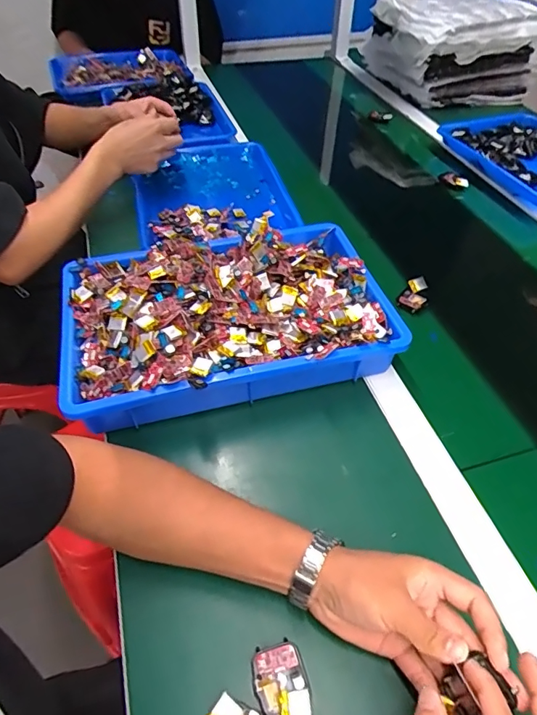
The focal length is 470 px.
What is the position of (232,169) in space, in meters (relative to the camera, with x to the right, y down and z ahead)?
(-0.067, -0.349, 0.869)

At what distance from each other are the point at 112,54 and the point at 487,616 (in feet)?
4.584

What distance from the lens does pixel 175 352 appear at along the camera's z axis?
0.479 m

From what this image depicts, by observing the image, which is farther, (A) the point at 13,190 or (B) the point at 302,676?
(A) the point at 13,190

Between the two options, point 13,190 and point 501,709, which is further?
point 13,190

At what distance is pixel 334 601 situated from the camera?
33.6cm

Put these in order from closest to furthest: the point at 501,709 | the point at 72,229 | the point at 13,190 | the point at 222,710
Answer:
the point at 501,709
the point at 222,710
the point at 13,190
the point at 72,229

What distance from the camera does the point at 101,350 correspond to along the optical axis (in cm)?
50.5

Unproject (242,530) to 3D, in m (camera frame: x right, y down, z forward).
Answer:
(-0.021, 0.136, 0.367)

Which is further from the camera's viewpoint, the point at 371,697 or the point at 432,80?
the point at 432,80

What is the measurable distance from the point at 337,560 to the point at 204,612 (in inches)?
4.59

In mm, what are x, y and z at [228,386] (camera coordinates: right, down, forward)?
(-40, 29, 478)

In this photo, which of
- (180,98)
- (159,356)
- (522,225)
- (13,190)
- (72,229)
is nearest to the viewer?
(159,356)

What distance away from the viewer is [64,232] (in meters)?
0.741

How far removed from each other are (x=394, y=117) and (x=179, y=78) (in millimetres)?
498

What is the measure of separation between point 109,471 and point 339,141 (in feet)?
4.593

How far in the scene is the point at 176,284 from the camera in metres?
0.538

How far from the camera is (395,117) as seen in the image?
1044 mm

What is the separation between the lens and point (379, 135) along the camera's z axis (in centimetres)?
109.5

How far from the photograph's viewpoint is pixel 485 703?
282 millimetres

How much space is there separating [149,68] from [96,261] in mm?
846

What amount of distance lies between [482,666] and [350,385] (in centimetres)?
29.1

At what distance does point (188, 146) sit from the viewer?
35.97 inches
